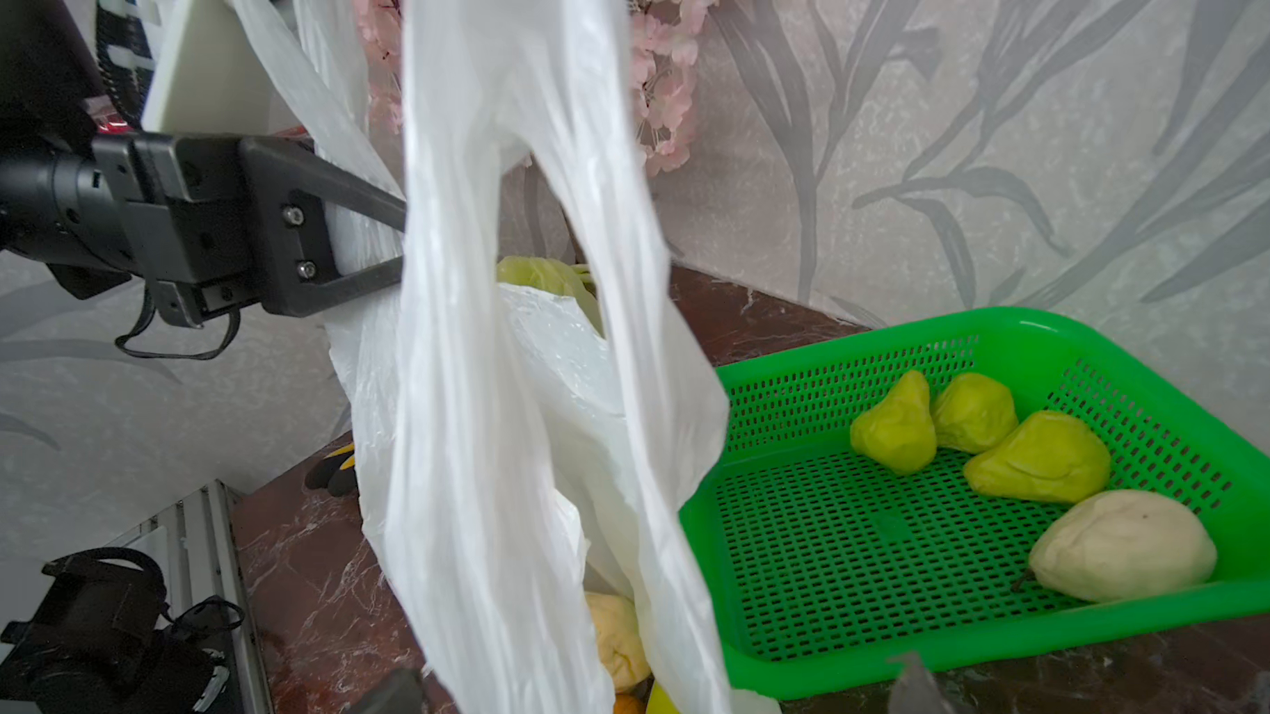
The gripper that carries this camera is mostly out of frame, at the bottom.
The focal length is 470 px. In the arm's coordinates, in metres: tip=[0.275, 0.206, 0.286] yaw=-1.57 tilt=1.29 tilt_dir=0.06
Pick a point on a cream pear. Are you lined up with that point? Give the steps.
Cream pear: at (1121, 550)
Where the gripper would land if lowered straight down: below the image
Error right in the image ≈ 0.263 m
Error up in the image ≈ 0.135 m
Image right, in the arm's axes = (cos(yaw), sin(yaw)) = (cos(-1.57), sin(-1.57)) = (0.001, -1.000)
Image up, in the arm's axes = (-sin(yaw), cos(yaw)) = (1.000, 0.001)
Move = error right × image right + error up × image up = 0.263 × (0.001, -1.000) + 0.135 × (1.000, 0.001) = (0.135, -0.263) m
Target = tip + move = (0.275, 0.206) + (0.135, -0.263) = (0.410, -0.057) m
Length of the move = √(0.135² + (-0.263)²) = 0.296 m
Lined up (within 0.02 m)? 0.296 ≥ 0.02, so no
